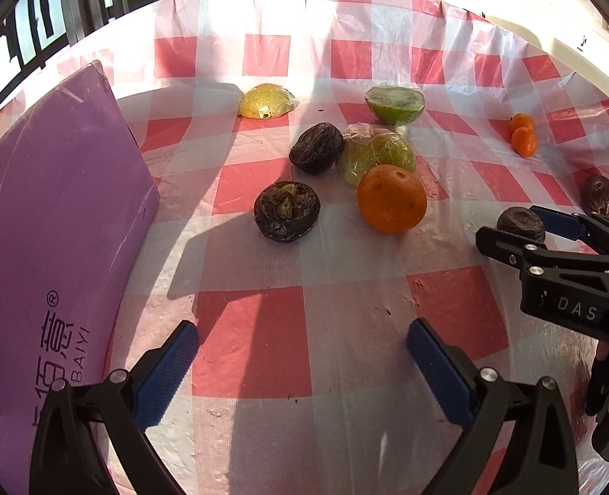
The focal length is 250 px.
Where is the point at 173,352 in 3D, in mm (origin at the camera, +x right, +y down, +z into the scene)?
(-51, 41, 83)

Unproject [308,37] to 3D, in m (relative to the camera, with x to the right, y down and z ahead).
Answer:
(0.005, -0.247, 0.223)

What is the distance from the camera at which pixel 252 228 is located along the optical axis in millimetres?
152

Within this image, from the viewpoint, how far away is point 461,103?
266 mm

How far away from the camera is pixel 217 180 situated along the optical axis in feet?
0.595

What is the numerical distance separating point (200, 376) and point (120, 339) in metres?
0.057

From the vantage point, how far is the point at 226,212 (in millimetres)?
161

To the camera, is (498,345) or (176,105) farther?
(176,105)

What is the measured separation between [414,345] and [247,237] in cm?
10.9

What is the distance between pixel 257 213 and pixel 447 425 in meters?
0.149

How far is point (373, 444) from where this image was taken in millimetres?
83

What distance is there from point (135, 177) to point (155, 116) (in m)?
0.170

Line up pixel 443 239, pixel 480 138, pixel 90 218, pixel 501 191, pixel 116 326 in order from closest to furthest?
pixel 90 218, pixel 116 326, pixel 443 239, pixel 501 191, pixel 480 138

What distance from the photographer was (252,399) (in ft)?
0.317

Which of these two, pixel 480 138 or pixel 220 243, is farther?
pixel 480 138

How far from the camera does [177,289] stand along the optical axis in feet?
0.423

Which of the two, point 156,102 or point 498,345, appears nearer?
point 498,345

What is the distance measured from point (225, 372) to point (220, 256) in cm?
6.6

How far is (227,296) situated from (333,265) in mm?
59

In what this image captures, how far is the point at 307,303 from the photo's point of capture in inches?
4.87

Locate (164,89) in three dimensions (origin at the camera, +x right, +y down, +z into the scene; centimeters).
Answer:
(-16.9, -19.3, 22.8)

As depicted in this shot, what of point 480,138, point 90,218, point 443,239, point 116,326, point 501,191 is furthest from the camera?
point 480,138

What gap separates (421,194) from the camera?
13.0cm
